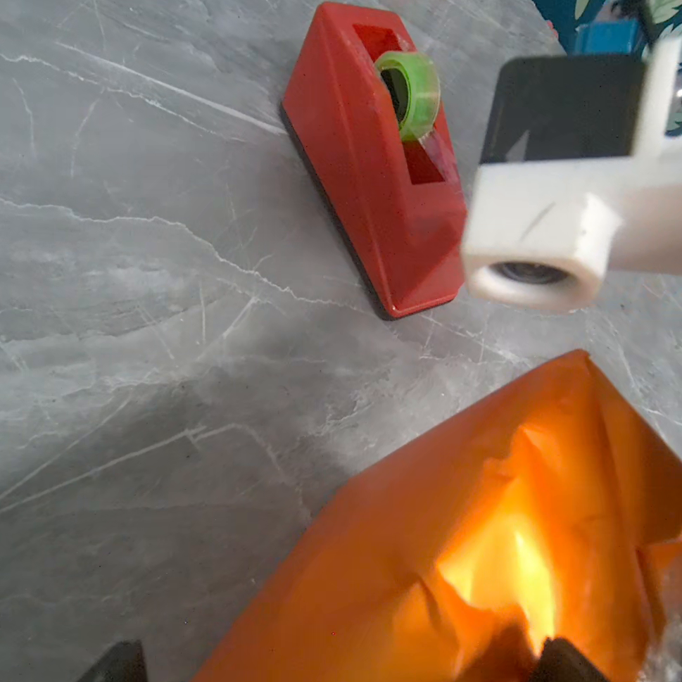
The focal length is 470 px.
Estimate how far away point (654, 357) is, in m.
0.395
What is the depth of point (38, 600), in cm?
16.3
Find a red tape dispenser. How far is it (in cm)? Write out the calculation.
Pixel: (376, 170)
Endpoints: (319, 186), (446, 122)
Size in pixels = √((446 − 319)² + (186 − 122)²) = 142 px
Actual size ≈ 7.9 cm
Distance = focal length × actual size / size in pixels = 470 × 7.9 / 142 = 26.1 cm
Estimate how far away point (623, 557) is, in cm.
9.9
